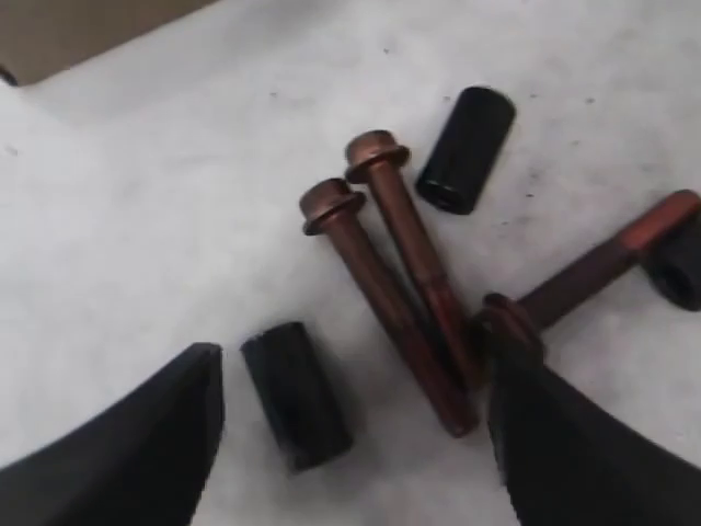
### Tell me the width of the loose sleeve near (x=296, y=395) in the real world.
0.018 m

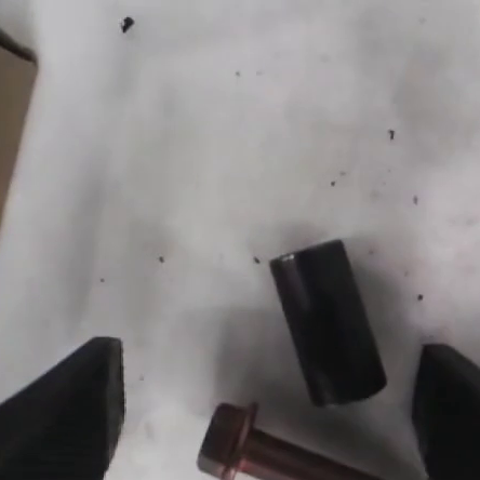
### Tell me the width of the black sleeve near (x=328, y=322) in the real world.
0.018 m

